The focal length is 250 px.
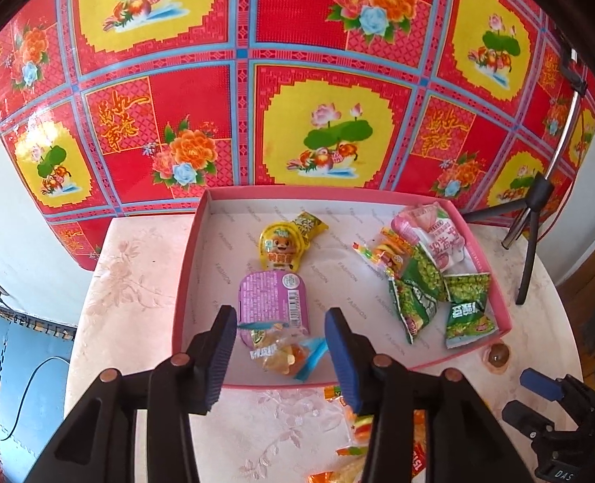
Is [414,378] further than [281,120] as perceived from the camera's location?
No

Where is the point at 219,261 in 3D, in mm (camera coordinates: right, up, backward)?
(-66, -17, -203)

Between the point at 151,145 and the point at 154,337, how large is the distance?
16.1 cm

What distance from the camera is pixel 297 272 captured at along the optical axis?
0.207m

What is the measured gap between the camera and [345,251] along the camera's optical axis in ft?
0.746

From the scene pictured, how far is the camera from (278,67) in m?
0.147

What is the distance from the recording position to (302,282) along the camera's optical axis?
0.180 m

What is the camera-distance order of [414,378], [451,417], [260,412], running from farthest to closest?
[260,412], [414,378], [451,417]

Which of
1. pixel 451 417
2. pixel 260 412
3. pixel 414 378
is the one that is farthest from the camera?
pixel 260 412

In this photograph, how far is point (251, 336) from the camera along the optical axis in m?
0.148

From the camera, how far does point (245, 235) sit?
225 millimetres

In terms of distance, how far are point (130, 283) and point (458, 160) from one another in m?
0.350

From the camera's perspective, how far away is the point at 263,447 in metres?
0.117

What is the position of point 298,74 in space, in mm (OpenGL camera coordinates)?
(3, 123, -153)

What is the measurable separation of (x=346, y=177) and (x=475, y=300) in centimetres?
16.8

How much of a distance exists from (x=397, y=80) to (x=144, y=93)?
0.201 meters

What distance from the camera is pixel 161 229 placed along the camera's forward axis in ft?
0.721

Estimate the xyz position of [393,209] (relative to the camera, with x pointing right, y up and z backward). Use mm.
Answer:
(108, 36, -264)

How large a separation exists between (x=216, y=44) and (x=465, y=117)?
22.9 centimetres

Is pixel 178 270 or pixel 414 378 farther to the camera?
pixel 178 270

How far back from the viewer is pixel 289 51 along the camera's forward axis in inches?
5.45

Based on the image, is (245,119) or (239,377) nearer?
(239,377)

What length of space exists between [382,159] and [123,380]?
0.248m
